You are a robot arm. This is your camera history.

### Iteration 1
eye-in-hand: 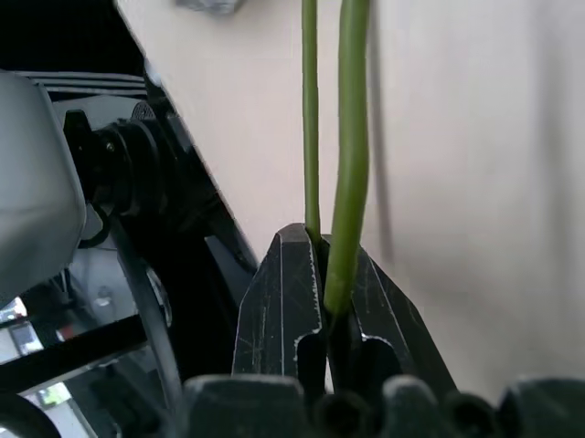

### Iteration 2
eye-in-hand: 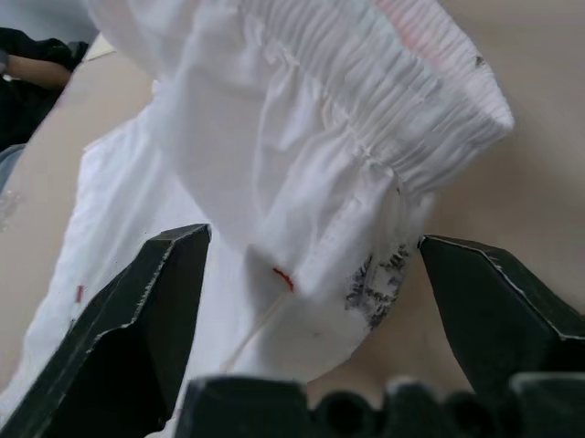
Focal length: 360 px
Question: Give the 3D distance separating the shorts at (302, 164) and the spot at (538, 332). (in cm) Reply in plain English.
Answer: roughly 6.0 cm

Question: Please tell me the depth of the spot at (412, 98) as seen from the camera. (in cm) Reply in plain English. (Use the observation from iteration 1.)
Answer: It's about 10.2 cm away.

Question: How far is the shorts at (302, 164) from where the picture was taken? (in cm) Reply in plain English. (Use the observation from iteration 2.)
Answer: Roughly 9.2 cm from the viewpoint.

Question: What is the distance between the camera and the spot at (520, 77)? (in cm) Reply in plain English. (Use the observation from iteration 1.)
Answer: 8.3 cm from the camera.

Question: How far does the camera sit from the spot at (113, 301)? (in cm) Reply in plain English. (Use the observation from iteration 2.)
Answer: The spot at (113, 301) sits about 6.1 cm away.

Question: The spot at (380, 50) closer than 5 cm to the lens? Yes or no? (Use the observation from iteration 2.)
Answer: no

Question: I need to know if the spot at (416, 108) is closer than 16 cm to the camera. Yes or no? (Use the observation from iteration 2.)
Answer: yes

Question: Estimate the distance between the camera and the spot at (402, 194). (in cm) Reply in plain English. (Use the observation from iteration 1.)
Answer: Maybe 10.9 cm.

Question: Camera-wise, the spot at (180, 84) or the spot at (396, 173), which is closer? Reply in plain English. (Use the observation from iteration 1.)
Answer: The spot at (396, 173) sits closer.

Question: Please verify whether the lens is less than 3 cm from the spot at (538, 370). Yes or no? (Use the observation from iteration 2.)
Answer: no

